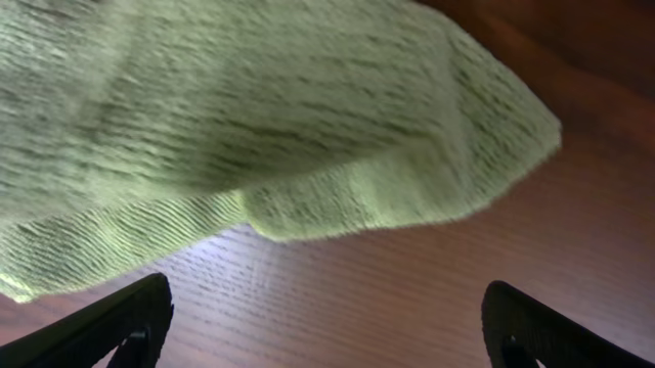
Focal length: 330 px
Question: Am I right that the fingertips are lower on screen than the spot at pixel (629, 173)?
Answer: Yes.

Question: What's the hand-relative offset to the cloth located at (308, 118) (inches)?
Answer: 0.2 inches left, 1.8 inches up, 1.5 inches forward.

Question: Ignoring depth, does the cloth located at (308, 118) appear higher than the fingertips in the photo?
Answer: Yes.

